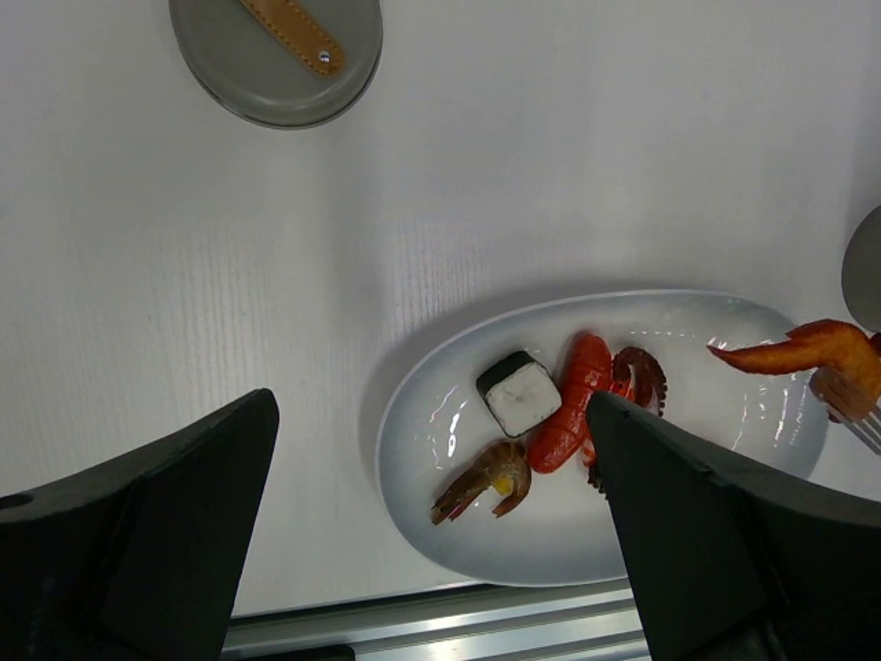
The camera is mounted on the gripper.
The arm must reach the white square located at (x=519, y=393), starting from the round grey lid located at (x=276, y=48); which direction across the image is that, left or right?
Right.
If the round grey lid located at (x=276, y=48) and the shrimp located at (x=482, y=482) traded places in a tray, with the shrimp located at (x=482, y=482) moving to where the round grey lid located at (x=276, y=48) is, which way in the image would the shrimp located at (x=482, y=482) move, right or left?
Left.
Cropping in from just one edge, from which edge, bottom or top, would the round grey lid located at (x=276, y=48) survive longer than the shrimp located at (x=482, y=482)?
Bottom.
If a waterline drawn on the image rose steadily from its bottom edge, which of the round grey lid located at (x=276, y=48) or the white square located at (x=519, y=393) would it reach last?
The round grey lid.
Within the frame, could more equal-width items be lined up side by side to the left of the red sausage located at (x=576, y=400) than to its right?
Yes.
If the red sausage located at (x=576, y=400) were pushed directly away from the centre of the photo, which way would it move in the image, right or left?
Right.
